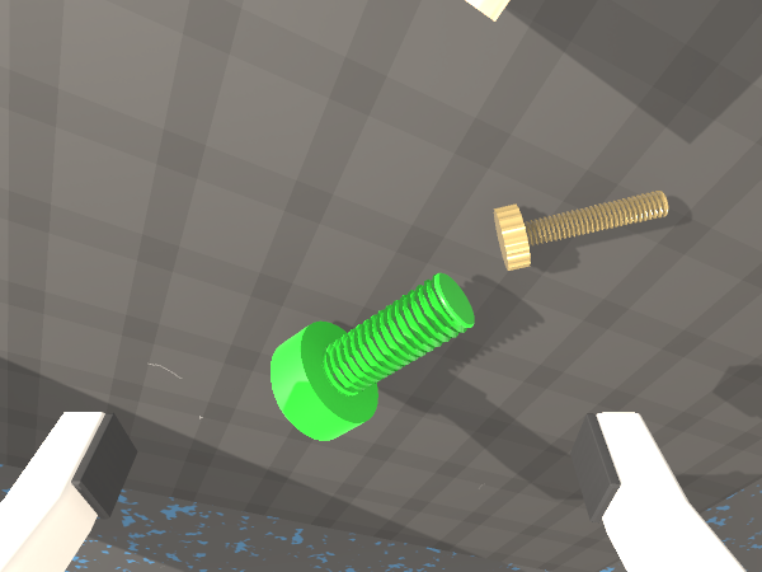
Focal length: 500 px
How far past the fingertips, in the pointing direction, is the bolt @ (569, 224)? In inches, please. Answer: 2.3 inches
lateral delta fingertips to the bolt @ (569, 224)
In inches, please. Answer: right: 2.4 inches
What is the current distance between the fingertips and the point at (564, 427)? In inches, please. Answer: 6.0 inches
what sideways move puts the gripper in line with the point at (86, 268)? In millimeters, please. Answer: left: 93 millimeters
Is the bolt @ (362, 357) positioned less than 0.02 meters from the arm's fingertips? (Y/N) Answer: N
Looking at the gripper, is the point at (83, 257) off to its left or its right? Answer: left
